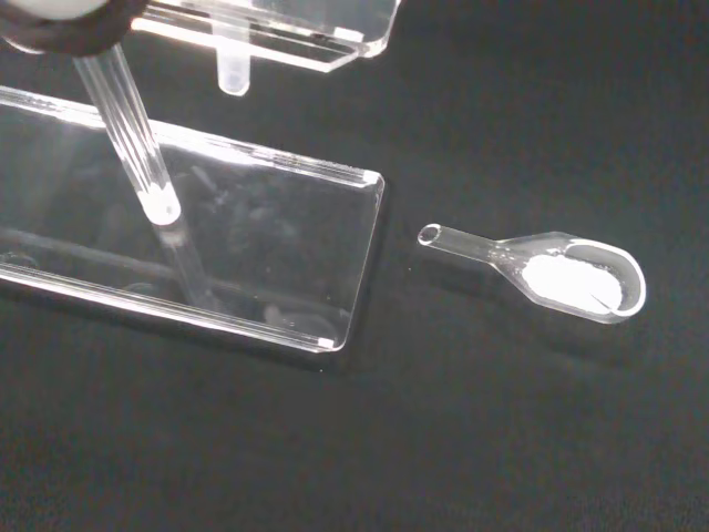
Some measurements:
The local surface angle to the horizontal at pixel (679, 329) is 0 deg.
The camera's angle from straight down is 25 deg.
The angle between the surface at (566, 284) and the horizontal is 8 deg.
